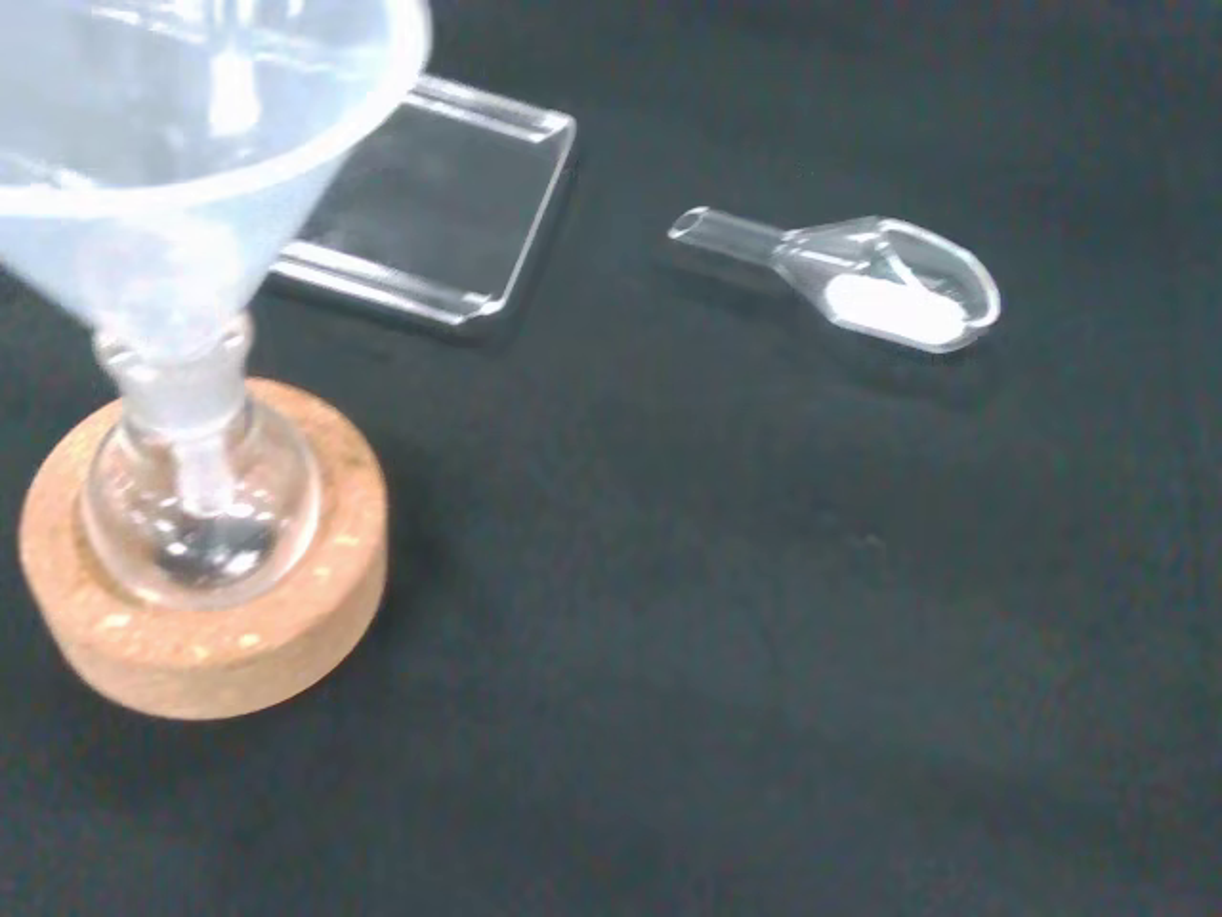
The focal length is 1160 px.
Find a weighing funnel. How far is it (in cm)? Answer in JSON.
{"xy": [860, 277], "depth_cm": 38.2}
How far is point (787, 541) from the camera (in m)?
0.323
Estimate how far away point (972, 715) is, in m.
0.301
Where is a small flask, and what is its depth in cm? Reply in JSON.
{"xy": [203, 505], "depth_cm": 24.0}
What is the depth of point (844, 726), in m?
0.294
